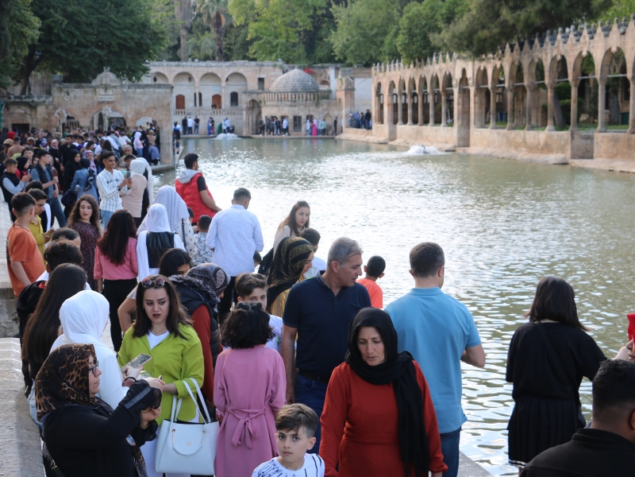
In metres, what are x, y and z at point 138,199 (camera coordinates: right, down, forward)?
(-2.41, -0.52, 11.20)

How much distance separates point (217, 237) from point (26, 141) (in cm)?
1134

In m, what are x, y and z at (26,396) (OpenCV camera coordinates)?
(-1.92, 1.04, 5.50)

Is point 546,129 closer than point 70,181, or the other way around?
point 70,181

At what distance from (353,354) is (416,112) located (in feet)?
190

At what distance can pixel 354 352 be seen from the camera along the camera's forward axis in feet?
12.6

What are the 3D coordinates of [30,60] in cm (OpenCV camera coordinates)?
(-1284, -797, 3718)

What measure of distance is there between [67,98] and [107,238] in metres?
25.1

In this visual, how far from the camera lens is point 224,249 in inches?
311

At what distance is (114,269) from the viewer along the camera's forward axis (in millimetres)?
7170

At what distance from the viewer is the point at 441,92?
149 ft

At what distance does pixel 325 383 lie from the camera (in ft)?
15.6

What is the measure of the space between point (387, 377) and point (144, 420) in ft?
3.61

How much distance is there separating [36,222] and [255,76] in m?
65.2

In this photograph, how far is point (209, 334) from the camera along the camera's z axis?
504 centimetres

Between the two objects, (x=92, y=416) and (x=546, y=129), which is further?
(x=546, y=129)

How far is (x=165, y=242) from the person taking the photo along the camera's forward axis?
7.38 metres

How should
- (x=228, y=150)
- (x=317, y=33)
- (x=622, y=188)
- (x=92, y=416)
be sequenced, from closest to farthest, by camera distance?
(x=92, y=416), (x=622, y=188), (x=228, y=150), (x=317, y=33)

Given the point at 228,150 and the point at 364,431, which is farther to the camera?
the point at 228,150

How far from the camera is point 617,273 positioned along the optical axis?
39.4ft

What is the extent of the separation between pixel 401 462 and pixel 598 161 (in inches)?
1047

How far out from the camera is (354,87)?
202ft

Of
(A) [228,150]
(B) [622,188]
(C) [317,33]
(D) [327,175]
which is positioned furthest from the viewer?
(C) [317,33]
